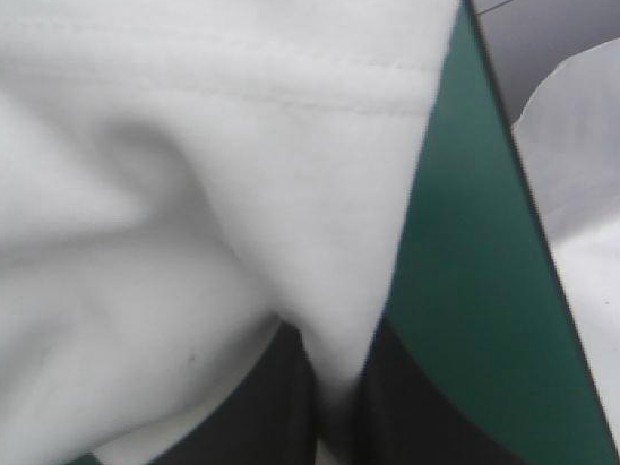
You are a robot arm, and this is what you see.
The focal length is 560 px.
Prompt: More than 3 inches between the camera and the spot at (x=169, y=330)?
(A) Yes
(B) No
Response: A

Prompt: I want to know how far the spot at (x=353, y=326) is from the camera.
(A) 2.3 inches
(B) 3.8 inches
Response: B

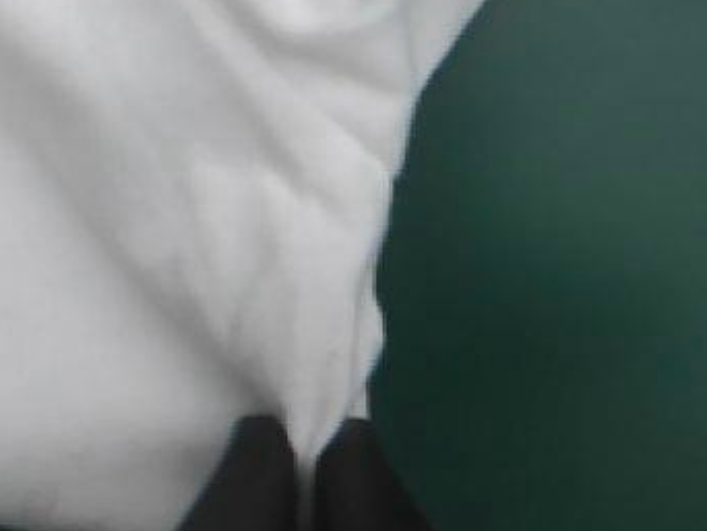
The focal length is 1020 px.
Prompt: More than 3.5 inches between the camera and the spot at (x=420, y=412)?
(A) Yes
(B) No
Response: A

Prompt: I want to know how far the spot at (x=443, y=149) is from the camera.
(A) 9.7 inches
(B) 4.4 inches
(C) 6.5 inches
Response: C

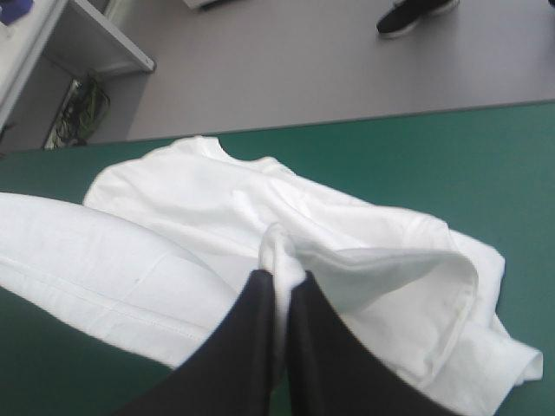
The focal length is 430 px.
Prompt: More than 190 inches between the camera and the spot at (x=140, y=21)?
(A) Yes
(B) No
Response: B

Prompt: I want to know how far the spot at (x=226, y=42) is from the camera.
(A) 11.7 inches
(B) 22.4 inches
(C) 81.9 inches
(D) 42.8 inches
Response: C

